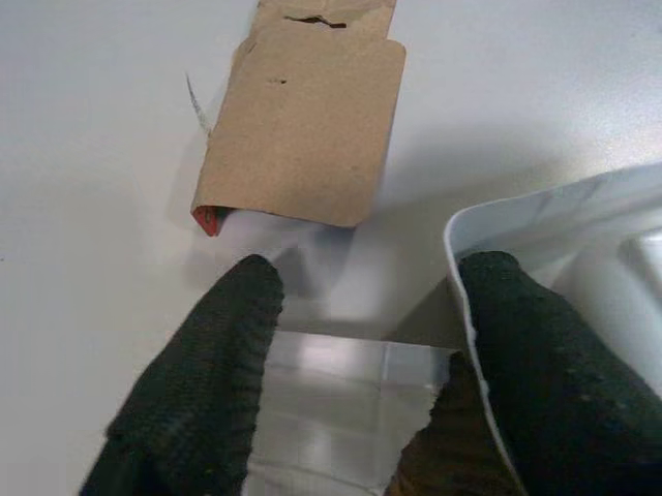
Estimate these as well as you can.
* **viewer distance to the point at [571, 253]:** 10.1 centimetres
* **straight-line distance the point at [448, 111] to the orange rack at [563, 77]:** not visible
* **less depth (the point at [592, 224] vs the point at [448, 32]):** the point at [592, 224]
